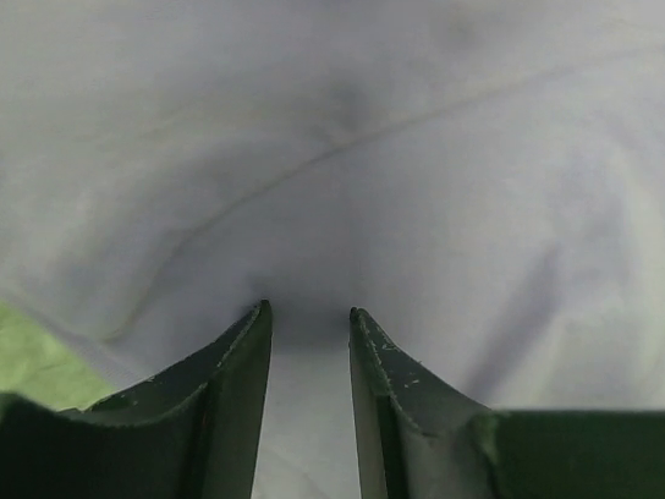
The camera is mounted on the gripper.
Which is the more distant of the point at <488, 99> and the point at <606, 307>?
the point at <606, 307>
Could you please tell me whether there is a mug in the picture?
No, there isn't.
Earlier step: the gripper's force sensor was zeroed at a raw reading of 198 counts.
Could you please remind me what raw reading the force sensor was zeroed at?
198 counts
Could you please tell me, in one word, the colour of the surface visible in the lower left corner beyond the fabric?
Green
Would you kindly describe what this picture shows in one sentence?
A close-up, slightly blurry view shows two dark gripper fingers in front of a pale greyish fabric with soft creases, with a bit of green surface visible at the lower left.
closer one? the point at <405, 417> / the smooth cloth located at <428, 147>
the point at <405, 417>
I need to know which of the point at <485, 198> and the point at <53, 148> is farther from the camera.
the point at <485, 198>
